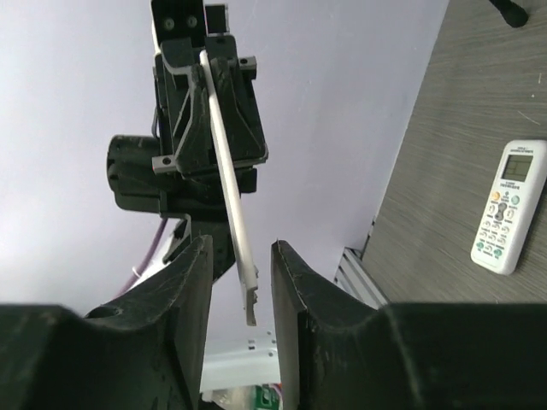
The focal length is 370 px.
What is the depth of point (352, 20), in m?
0.643
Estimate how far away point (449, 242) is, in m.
0.464
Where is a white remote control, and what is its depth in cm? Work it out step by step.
Location: (526, 160)
Edges: (490, 269), (533, 140)
Size in pixels = sqrt((533 - 490)**2 + (269 - 140)**2) = 136 px
Real size ~ 13.0 cm
Distance = focal length * real size / size in pixels = 370 * 13.0 / 136 = 35.4 cm
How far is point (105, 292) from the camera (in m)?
0.766
